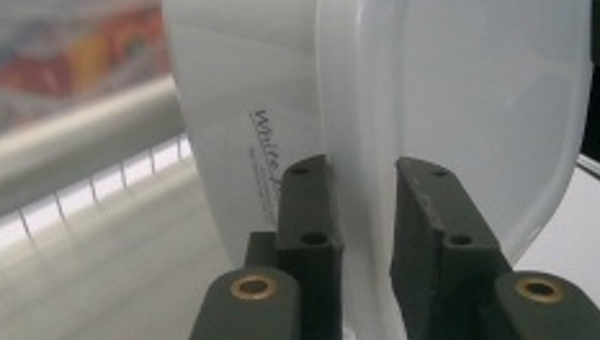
**What's the range from the camera to pixel (369, 21)?
[1] 5.2 centimeters
[2] 10.9 centimeters**
2

**What is the distance between the camera and pixel (562, 45)?
[1] 10.1 centimeters
[2] 18.4 centimeters
[3] 5.5 centimeters
[4] 33.5 centimeters**
2

**what is distance between pixel (369, 21) and pixel (562, 45)
[1] 10.6 centimeters
[2] 2.3 centimeters
[3] 6.3 centimeters
[4] 3.8 centimeters**
1

**Quick one: pixel (199, 305) nearer the lens than pixel (196, 179)?
[1] Yes
[2] No**
1

